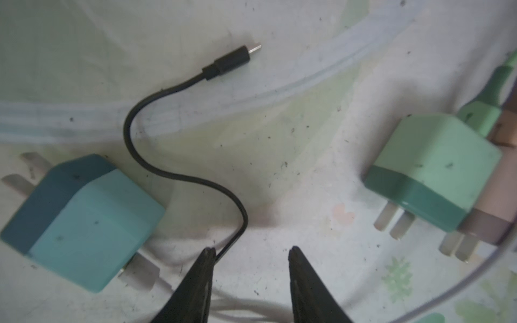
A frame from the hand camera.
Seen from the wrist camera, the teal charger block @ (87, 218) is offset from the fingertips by 6.6 cm to the left.
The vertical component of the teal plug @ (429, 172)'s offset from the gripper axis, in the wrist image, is 4.4 cm up.
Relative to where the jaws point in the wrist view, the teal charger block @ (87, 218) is 3.3 cm up.
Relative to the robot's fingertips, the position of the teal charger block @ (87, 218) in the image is higher.
